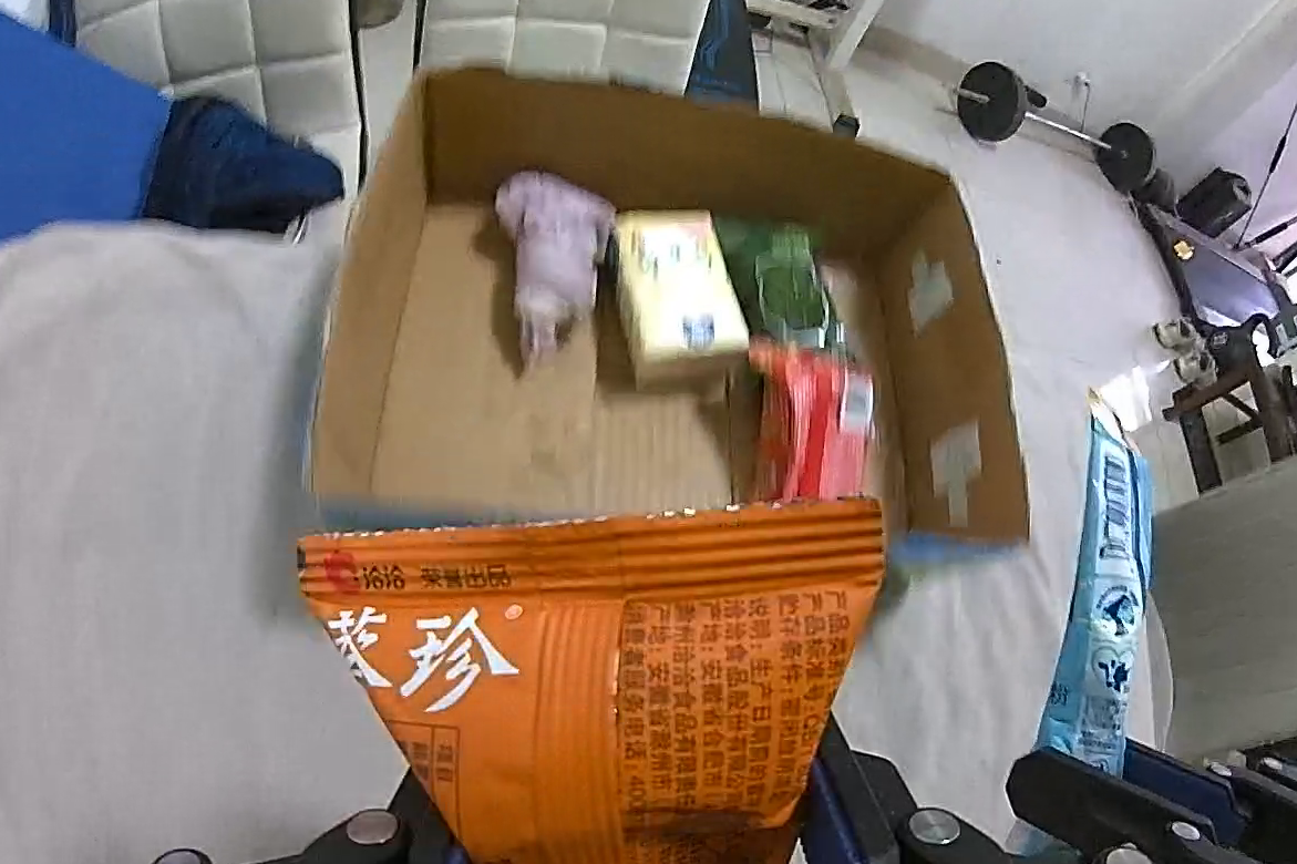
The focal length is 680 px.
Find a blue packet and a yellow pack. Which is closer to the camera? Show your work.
Blue packet: pixel (1103, 586), depth ≈ 14.4 cm
Yellow pack: pixel (677, 298), depth ≈ 36.2 cm
Comparison: 14.4 < 36.2
Closer: blue packet
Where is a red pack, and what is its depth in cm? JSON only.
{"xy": [815, 420], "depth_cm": 35.6}
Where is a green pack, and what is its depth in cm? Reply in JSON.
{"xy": [782, 276], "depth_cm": 38.4}
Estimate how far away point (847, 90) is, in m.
1.71
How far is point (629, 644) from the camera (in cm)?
7.9
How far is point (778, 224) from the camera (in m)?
0.42
